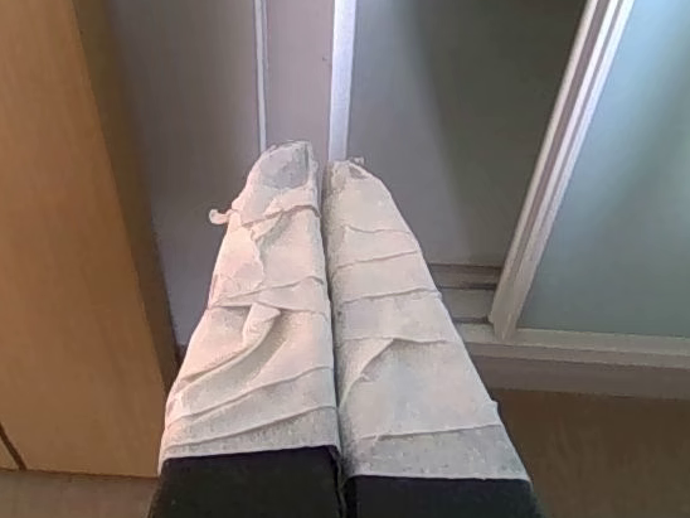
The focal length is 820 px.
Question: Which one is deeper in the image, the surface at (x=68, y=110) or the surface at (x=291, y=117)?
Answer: surface at (x=291, y=117)

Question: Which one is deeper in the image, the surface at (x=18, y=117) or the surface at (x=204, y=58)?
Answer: surface at (x=204, y=58)

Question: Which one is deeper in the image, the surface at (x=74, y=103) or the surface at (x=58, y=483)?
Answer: surface at (x=58, y=483)

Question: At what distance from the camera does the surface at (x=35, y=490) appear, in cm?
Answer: 119.8

